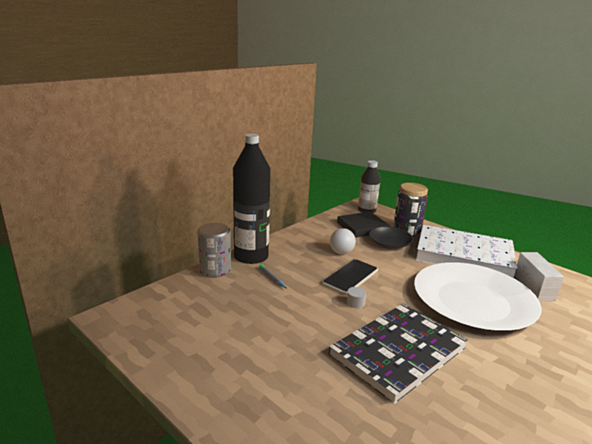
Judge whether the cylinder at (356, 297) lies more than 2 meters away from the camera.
no
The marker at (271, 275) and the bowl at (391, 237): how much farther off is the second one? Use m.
0.23 meters
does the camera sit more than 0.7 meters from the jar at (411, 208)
yes
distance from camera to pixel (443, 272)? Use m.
1.11 meters
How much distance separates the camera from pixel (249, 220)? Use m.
1.08 meters
